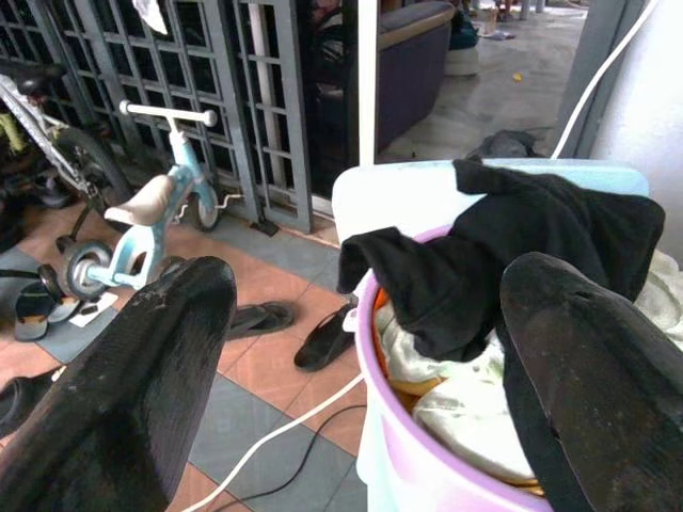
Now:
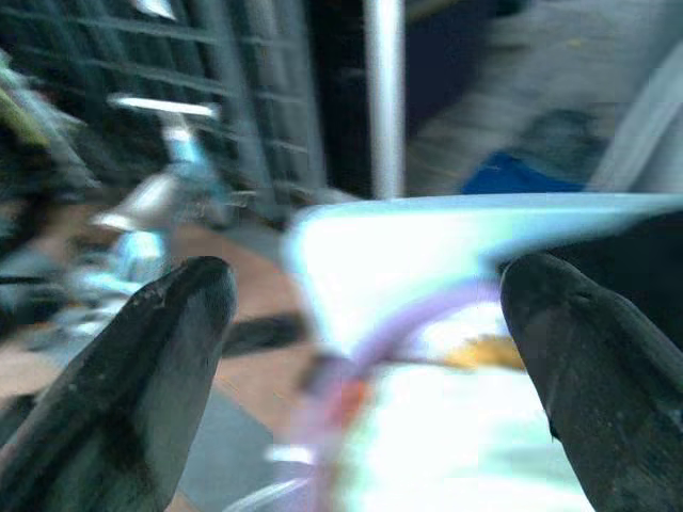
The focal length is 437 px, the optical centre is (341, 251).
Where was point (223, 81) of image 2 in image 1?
[213, 92]
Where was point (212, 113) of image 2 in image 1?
[205, 118]
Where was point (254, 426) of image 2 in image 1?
[249, 399]
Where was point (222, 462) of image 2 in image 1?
[221, 432]
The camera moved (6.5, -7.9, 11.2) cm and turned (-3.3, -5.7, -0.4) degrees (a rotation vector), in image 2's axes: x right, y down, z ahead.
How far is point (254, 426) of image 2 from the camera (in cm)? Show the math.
Match in image 1: (249, 399)
Lens distortion: small
Corrected for the turn = (249, 399) rotated by (3.3, 5.7, 0.4) degrees = (294, 369)
Disparity in y = 369 − 426 = -57 px
Pixels from centre = 369 − 251 = 118 px
Depth = (focal length × move down − pixels from centre × move ahead) / disparity = (437 × (-7.9) − 118 × 11.2) / (-57) = (-3452.3 − 1321.6) / (-57) = -4773.9 / (-57) = 83.8 cm
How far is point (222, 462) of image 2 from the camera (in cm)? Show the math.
Match in image 1: (221, 432)
Lens distortion: small
Corrected for the turn = (221, 432) rotated by (3.3, 5.7, 0.4) degrees = (268, 399)
Disparity in y = 399 − 462 = -63 px
Pixels from centre = 399 − 251 = 148 px
Depth = (focal length × move down − pixels from centre × move ahead) / disparity = (437 × (-7.9) − 148 × 11.2) / (-63) = (-3452.3 − 1657.6) / (-63) = -5109.9 / (-63) = 81.1 cm
